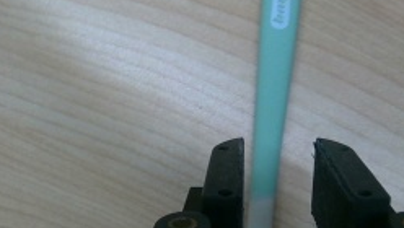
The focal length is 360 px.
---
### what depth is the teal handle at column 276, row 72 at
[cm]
14.0

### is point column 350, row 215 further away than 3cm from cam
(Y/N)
Y

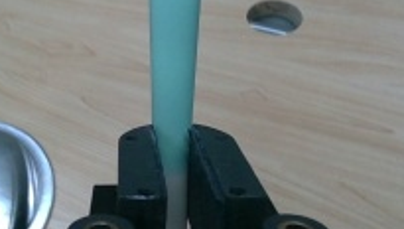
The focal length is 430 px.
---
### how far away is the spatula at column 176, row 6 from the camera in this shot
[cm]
8.3

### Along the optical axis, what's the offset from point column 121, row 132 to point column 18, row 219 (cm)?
-5.1

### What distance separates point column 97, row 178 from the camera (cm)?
30.1

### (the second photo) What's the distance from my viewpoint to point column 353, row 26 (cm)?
40.6

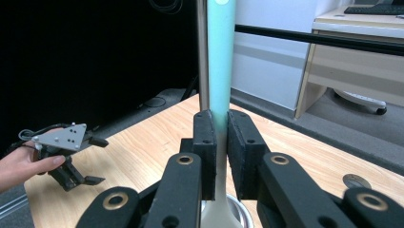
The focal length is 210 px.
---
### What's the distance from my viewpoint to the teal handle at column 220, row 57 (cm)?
8.5

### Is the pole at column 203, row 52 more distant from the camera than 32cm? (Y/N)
N

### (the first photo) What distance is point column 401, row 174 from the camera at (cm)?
12.8

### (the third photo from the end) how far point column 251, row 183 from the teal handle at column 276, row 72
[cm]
4.5

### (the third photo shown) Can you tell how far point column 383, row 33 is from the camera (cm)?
100.6

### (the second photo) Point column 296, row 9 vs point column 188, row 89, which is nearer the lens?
point column 188, row 89

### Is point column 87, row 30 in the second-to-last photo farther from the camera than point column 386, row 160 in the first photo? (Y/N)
Y

